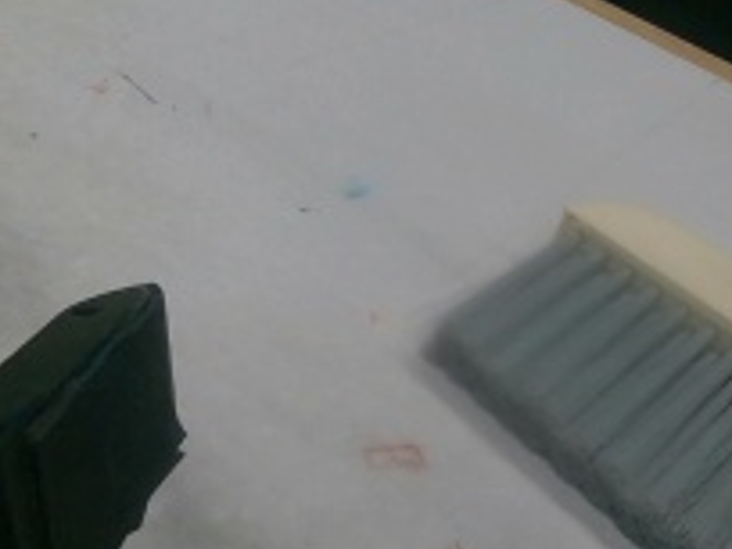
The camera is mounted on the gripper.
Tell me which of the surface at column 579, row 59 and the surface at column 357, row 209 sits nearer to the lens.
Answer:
The surface at column 357, row 209
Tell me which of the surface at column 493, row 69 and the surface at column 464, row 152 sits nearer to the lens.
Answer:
The surface at column 464, row 152
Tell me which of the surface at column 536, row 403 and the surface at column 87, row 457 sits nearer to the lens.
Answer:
The surface at column 87, row 457
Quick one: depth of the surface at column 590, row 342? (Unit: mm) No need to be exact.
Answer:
Around 205 millimeters
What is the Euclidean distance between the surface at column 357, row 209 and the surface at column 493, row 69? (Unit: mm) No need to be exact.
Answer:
Around 145 millimeters
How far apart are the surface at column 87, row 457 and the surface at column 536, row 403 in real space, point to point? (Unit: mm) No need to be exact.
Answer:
Around 131 millimeters
